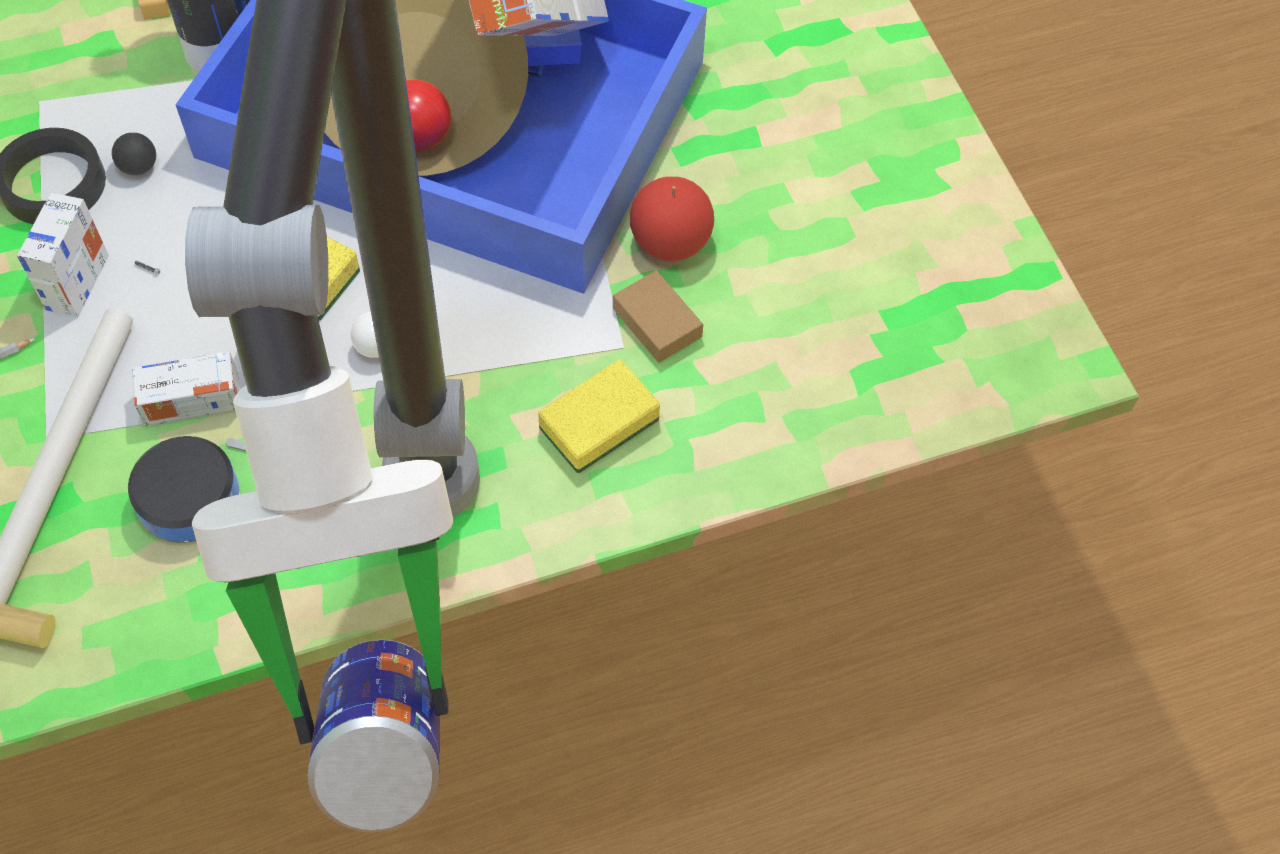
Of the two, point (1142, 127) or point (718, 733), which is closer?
point (718, 733)

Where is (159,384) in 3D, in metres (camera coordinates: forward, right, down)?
(1.350, -0.404, -0.036)

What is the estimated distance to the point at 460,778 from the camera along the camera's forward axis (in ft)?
6.29

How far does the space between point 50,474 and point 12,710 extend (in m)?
0.20

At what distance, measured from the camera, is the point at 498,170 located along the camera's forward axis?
151.1cm

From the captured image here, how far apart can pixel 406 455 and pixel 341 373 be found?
363 millimetres

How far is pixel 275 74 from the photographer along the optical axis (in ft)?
2.75

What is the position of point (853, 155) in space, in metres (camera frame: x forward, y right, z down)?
(1.533, 0.204, -0.259)

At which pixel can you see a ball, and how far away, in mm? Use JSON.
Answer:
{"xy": [133, 153], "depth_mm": 1472}

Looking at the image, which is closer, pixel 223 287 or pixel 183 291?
pixel 223 287

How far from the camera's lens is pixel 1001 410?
1.40 meters

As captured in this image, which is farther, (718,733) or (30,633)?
(718,733)

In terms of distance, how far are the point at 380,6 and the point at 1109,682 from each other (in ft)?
4.64

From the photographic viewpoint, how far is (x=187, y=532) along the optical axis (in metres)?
1.30

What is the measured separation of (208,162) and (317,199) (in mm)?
115

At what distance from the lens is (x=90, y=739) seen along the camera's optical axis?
6.343ft

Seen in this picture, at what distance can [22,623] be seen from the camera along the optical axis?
1.25m

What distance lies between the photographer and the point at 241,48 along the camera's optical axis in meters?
1.50
